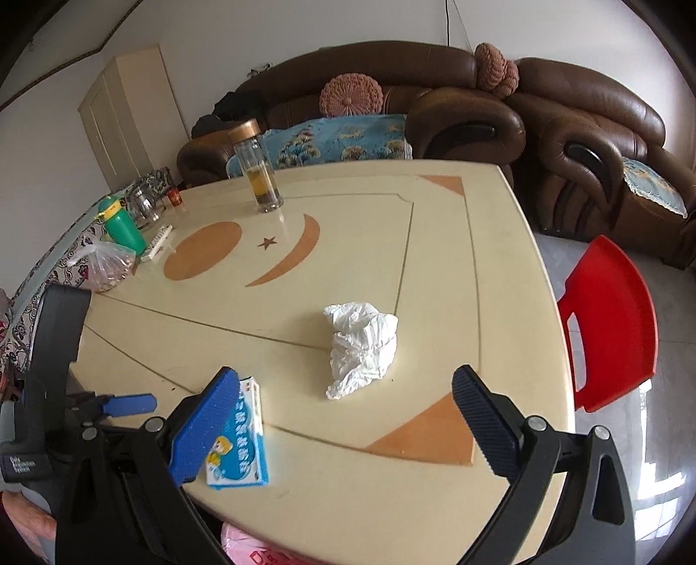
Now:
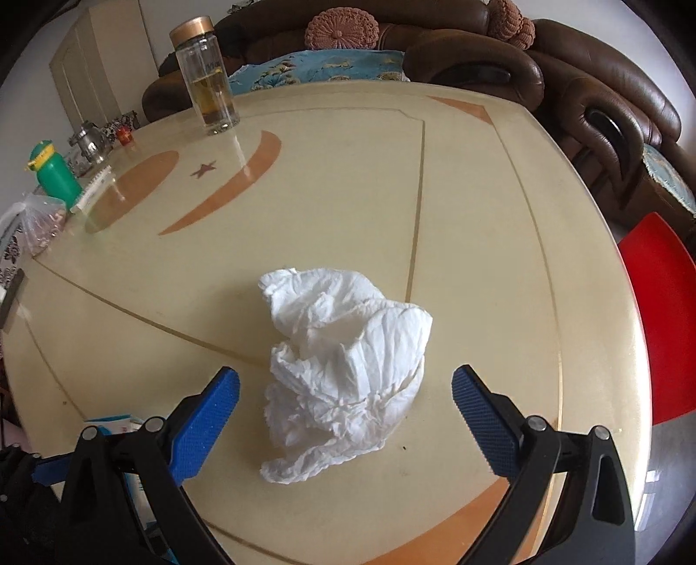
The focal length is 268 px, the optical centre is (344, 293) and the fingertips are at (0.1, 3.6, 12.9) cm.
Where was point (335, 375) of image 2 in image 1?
[360, 337]
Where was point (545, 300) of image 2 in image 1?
[473, 311]
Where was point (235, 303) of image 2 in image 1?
[308, 322]
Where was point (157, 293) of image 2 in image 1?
[256, 320]
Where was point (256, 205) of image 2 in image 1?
[311, 270]
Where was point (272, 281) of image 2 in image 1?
[330, 309]
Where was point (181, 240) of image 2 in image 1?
[265, 290]
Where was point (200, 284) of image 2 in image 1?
[285, 314]
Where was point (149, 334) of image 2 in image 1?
[254, 341]
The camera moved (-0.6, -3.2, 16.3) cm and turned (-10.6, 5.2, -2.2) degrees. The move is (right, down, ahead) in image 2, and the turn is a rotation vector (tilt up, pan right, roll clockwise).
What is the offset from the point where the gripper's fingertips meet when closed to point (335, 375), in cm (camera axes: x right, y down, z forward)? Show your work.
Match in image 1: (360, 337)
Lens distortion: small
Without the rotation = (360, 337) rotated by (10.6, -5.2, 2.2) degrees = (335, 287)
Disparity in y = 287 − 375 = -88 px
Pixels from centre = 287 − 293 = -6 px
Depth = (focal length × move down − pixels from centre × move ahead) ÷ disparity = (268 × (-3.2) − (-6) × 16.3) ÷ (-88) = (-857.6 − (-97.8)) ÷ (-88) = -759.8 ÷ (-88) = 8.6 cm
Right of the camera = (x − centre x) × depth ÷ focal length = (335 − 344) × 8.6 ÷ 268 = -0.3 cm
Down from the camera = (y − centre y) × depth ÷ focal length = (375 − 293) × 8.6 ÷ 268 = 2.6 cm
From the fingertips = (right, down, depth) − fingertips = (-0.3, 2.6, 8.6) − (0.1, 3.6, 12.9) = (-0.4, -1.0, -4.3) cm
Is that point where the fingertips would close? no
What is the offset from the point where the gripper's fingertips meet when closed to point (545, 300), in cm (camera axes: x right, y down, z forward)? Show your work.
Match in image 1: (473, 311)
Lens distortion: too large to triangulate
Depth ≈ 13.8 cm
Right of the camera ≈ 13.0 cm
Down from the camera ≈ 0.4 cm
From the fingertips = (right, down, depth) − fingertips = (13.0, 0.4, 13.8) − (0.1, 3.6, 12.9) = (12.9, -3.2, 0.9) cm
Is that point where the fingertips would close? no
